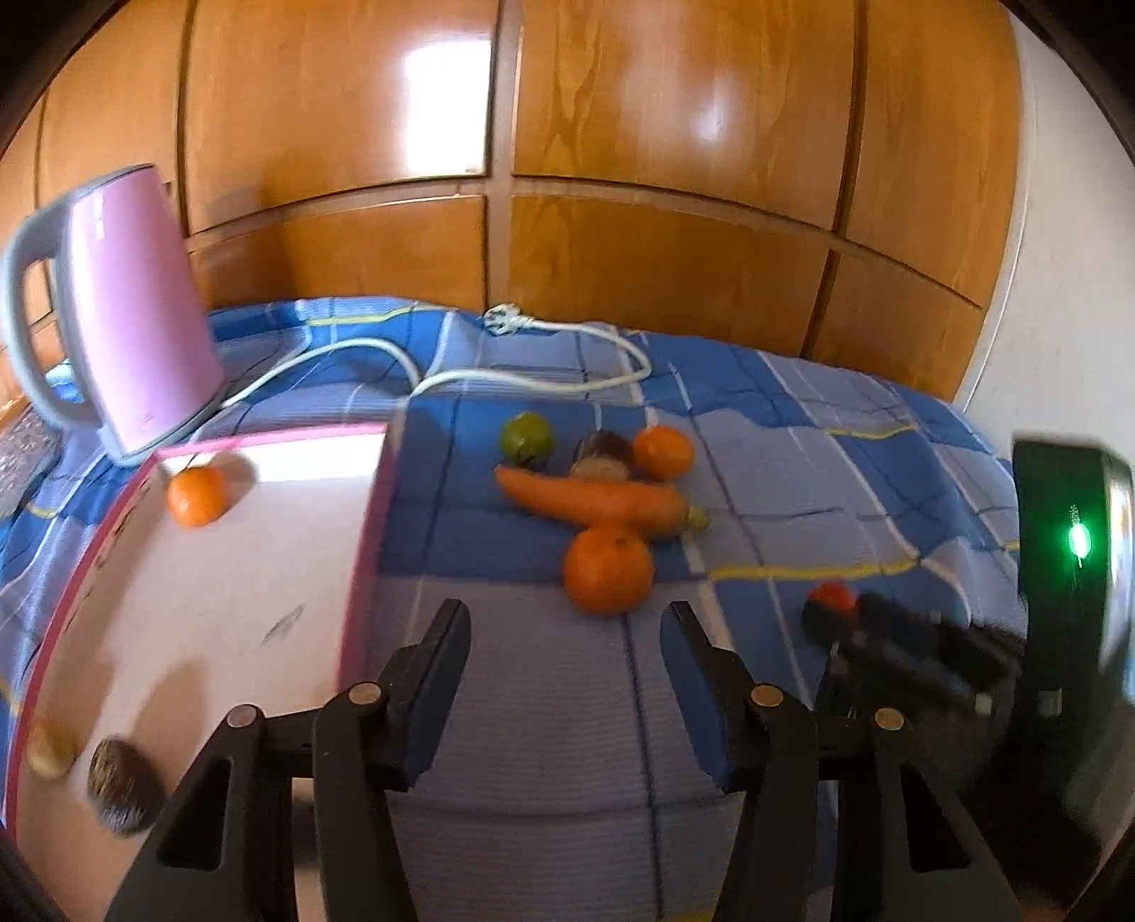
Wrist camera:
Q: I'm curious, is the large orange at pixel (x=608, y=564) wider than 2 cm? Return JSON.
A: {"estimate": true}
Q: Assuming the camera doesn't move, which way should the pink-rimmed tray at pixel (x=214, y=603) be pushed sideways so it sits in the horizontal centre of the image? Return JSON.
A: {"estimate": "right"}
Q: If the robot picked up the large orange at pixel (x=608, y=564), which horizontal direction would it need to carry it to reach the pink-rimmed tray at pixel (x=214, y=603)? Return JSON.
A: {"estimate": "left"}
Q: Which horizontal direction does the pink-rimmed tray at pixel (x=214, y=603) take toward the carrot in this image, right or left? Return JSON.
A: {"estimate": "right"}
